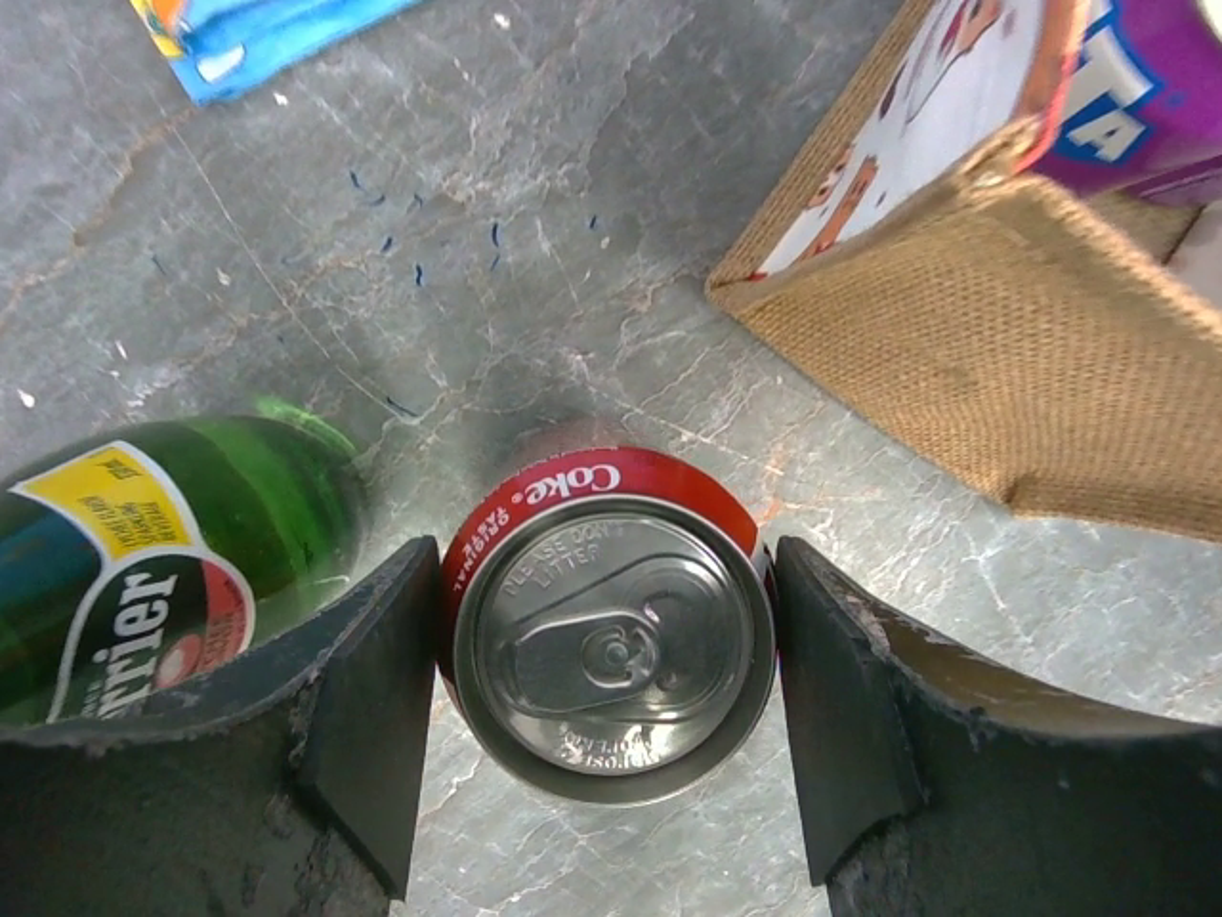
How wide does the hand have to open to take the Coke can @ (608,654)? Roughly is fine. Spell it out.
six centimetres
How far does the green Perrier bottle @ (163,545) lie from the point of view of this shot? Roughly is fine. Spell it out.
thirteen centimetres
Say how far the Coke can @ (608,654) is from the green Perrier bottle @ (163,545). Roughly is fine. Spell it out.
eight centimetres
